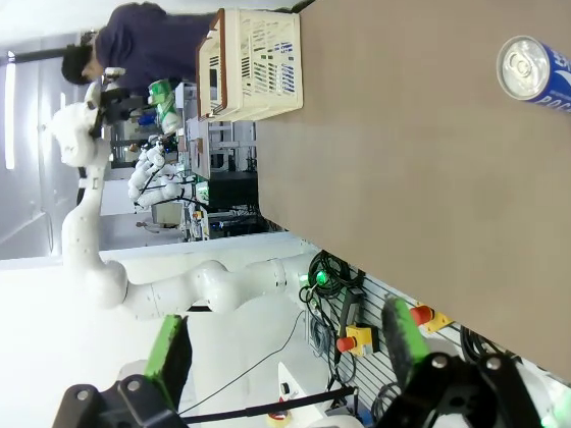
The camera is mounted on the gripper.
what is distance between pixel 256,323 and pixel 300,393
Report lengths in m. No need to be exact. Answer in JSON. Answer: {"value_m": 1.04}
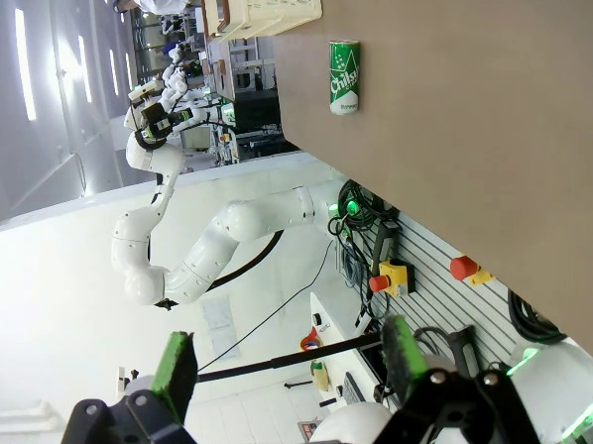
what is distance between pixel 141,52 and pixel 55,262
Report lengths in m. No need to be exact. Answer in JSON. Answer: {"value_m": 7.32}
